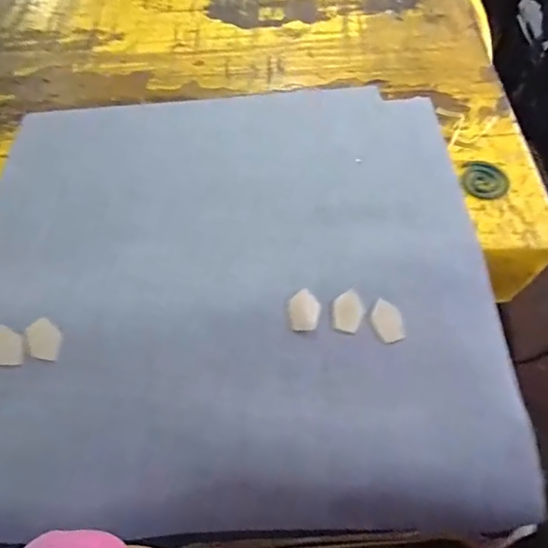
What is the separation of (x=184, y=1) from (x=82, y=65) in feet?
0.948

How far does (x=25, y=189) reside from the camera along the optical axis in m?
0.690

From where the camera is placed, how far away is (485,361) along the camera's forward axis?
542mm

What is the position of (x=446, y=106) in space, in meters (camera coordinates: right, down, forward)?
(0.303, -0.296, 0.784)

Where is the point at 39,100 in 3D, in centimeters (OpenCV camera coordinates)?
(-46.8, -34.6, 87.7)

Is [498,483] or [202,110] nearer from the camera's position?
[498,483]

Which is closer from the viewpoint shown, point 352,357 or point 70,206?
point 352,357

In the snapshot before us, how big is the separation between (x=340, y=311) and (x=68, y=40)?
87.5 centimetres

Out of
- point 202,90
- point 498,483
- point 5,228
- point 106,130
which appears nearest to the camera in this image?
point 498,483

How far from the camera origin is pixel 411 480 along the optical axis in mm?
505

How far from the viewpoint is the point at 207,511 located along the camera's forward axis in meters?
0.500

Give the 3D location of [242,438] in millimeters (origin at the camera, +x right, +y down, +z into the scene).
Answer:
(-37, 190, 521)

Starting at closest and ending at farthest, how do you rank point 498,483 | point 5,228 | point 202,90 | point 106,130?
point 498,483
point 5,228
point 106,130
point 202,90

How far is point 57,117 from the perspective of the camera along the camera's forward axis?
78.4 centimetres

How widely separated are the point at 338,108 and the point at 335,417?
1.688 ft

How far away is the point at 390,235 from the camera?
0.651 metres

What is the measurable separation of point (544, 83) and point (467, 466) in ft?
5.329

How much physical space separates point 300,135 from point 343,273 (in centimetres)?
26.5

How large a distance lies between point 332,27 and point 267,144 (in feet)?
1.263

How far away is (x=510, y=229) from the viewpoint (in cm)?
64.4

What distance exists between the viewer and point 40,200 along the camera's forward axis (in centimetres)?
67.1

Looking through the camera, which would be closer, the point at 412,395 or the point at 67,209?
the point at 412,395

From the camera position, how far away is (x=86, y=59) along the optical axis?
932mm
